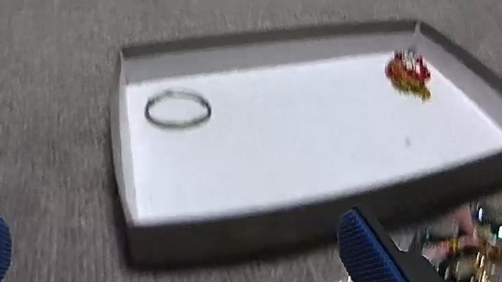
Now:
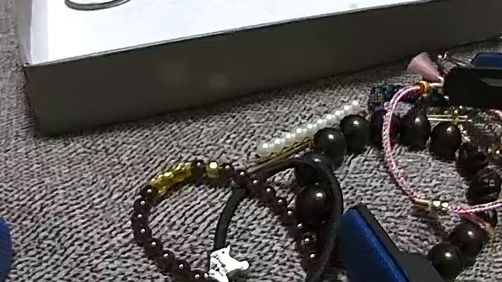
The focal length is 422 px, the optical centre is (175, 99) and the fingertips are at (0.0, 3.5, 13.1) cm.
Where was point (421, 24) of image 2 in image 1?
[468, 180]
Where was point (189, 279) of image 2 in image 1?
out of view
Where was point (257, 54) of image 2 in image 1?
[327, 218]
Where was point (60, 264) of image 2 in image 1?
out of view
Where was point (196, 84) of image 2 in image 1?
[272, 239]
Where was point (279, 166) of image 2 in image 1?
out of view
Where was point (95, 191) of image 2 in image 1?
out of view
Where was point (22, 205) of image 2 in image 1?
out of view
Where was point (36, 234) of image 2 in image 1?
out of view
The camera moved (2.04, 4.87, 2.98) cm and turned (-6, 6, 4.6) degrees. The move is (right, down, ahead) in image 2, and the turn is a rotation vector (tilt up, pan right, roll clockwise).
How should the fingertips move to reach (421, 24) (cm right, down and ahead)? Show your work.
Match in image 1: (468, 180)
Lens distortion: too large to triangulate
Estimated depth ≈ 18.4 cm
Right of the camera ≈ 12.4 cm
Down from the camera ≈ -3.8 cm
From the fingertips = (right, down, depth) - fingertips = (12.4, -3.8, 18.4) - (0.0, 3.5, 13.1) = (12.4, -7.3, 5.3) cm
Between the fingers? no
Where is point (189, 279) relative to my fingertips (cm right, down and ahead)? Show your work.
Match in image 1: out of view, so can't triangulate
Estimated depth ≈ 11.2 cm
Right of the camera ≈ 0.4 cm
Down from the camera ≈ 5.1 cm
From the fingertips = (right, down, depth) - fingertips = (0.4, 5.1, 11.2) - (0.0, 3.5, 13.1) = (0.4, 1.6, -1.9) cm
Between the fingers? maybe
